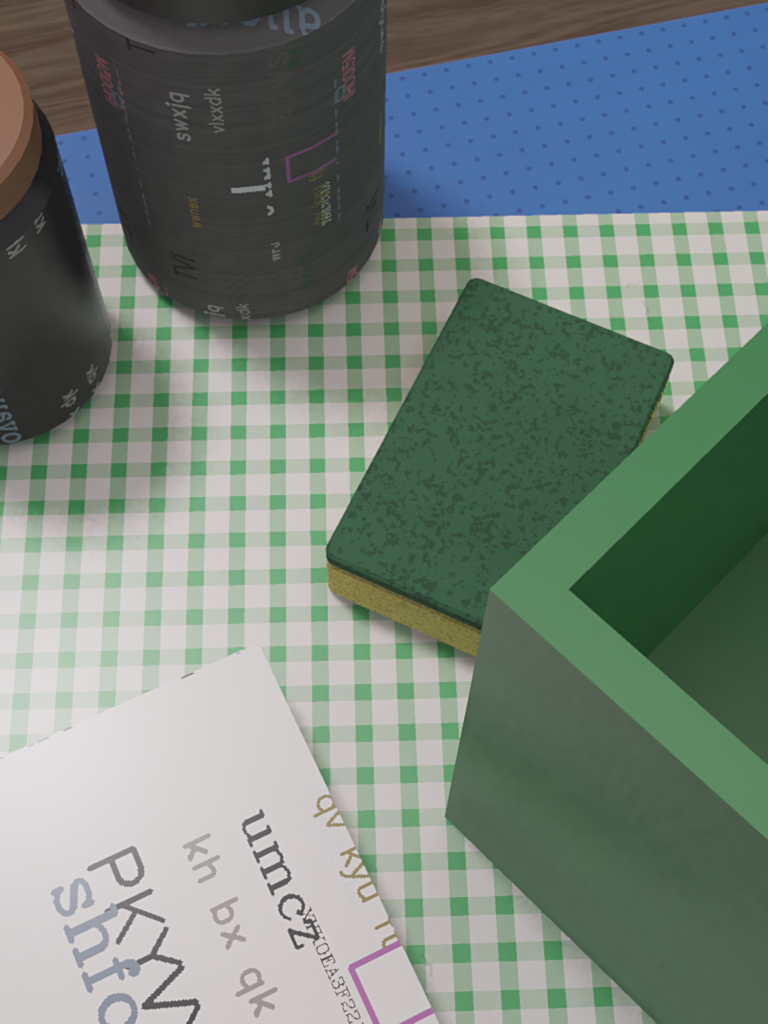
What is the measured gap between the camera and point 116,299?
484mm

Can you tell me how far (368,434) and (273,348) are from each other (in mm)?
44

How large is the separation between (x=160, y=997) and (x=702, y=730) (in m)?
0.18

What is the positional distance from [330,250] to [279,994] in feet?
0.73

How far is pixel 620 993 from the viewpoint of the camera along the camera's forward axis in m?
0.39

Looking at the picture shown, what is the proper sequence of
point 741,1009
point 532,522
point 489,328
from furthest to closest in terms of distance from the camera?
point 489,328, point 532,522, point 741,1009

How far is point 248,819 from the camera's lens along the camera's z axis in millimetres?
378

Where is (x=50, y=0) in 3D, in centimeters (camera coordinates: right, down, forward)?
(-15.9, -24.3, 69.6)

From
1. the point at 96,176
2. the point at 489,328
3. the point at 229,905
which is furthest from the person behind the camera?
the point at 96,176

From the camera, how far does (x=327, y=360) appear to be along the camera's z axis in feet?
1.56

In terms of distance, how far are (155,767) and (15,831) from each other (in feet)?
0.13

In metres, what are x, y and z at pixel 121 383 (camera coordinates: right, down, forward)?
(-0.084, -0.041, 0.470)

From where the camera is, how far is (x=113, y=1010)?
0.36m

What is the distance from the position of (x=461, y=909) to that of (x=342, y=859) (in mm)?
46

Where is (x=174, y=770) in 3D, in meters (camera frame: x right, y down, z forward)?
(-0.055, 0.068, 0.383)

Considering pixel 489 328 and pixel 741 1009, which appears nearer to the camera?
pixel 741 1009

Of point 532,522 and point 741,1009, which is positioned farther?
point 532,522

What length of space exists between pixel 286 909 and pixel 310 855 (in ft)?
0.05

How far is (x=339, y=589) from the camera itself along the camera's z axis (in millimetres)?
433

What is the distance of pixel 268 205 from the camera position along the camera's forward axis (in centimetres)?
42.1

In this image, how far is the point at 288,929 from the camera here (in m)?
0.37

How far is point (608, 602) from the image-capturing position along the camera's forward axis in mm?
303

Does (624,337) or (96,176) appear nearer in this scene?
(624,337)
